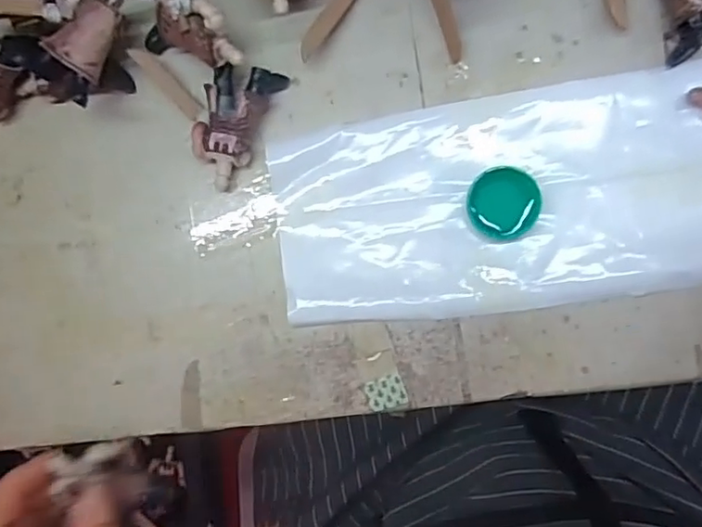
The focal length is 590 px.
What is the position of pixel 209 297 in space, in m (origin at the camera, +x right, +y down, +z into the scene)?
(-0.072, 0.017, 0.301)

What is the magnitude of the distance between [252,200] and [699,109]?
0.205 meters

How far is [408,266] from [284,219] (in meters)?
0.065

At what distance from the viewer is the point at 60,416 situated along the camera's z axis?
0.311 m

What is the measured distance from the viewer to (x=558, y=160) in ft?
0.895

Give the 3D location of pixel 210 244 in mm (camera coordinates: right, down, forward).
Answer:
(-71, -10, 298)

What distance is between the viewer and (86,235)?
30.9 centimetres

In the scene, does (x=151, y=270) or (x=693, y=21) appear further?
(x=151, y=270)

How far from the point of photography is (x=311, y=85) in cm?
28.9

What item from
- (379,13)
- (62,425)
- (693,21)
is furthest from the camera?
(62,425)

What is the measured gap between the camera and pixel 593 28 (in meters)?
0.268

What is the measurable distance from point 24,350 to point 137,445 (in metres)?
0.285

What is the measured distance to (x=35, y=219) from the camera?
31.0cm

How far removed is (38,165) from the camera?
31.2 cm

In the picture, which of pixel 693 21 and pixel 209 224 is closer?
pixel 693 21

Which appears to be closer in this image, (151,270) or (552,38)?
(552,38)

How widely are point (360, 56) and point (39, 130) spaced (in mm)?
173

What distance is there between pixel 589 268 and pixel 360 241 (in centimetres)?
10.5

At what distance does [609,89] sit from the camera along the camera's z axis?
268 mm

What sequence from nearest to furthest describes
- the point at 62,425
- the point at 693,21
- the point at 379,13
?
the point at 693,21 → the point at 379,13 → the point at 62,425

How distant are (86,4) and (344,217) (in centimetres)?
15.4

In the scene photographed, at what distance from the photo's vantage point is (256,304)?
297 mm

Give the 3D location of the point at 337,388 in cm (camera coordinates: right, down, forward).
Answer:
(-0.7, 6.1, 29.2)
